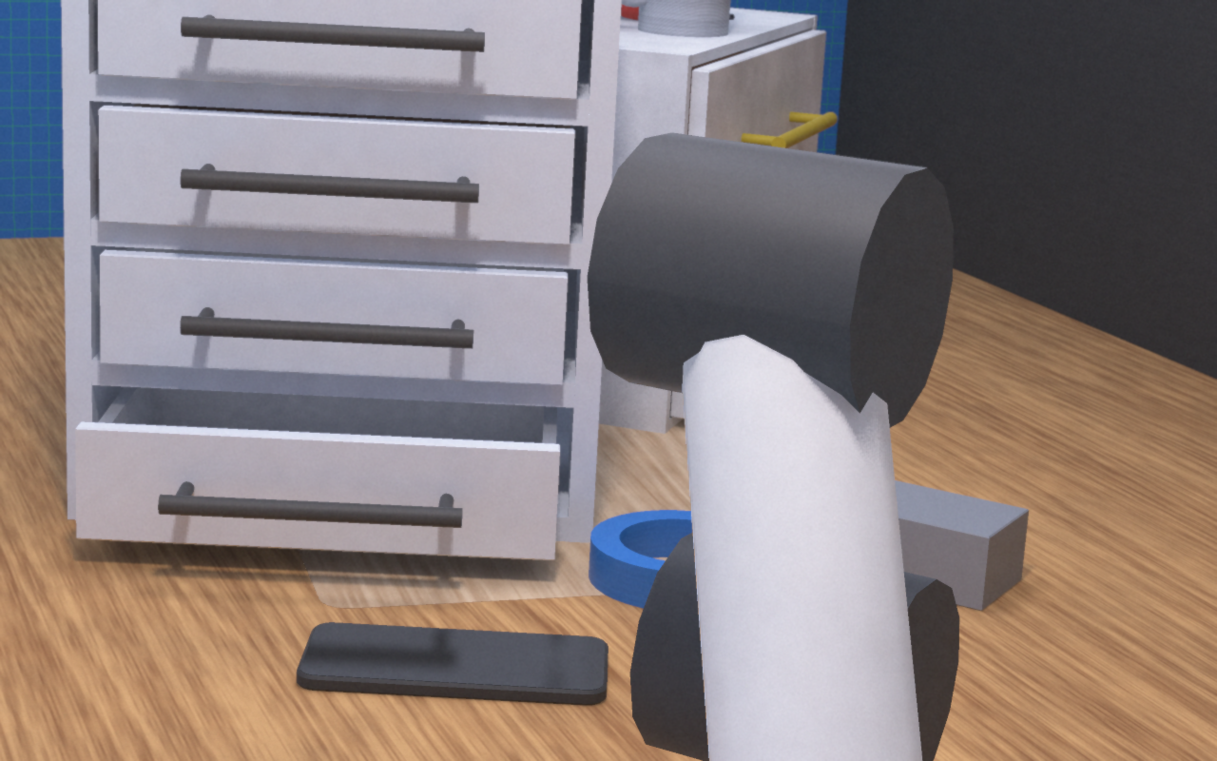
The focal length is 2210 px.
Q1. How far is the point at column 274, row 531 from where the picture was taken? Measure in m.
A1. Close to 1.24 meters.

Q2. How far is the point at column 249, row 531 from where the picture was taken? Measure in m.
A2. Close to 1.24 meters.

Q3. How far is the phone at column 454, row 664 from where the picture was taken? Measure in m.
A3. Close to 1.12 meters.

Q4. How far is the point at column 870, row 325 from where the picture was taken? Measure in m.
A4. Close to 0.72 meters.

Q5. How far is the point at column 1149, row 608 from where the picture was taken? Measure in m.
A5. Close to 1.28 meters.

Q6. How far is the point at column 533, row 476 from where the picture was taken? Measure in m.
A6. Close to 1.24 meters.

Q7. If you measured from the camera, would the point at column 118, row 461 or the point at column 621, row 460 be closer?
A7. It's the point at column 118, row 461.

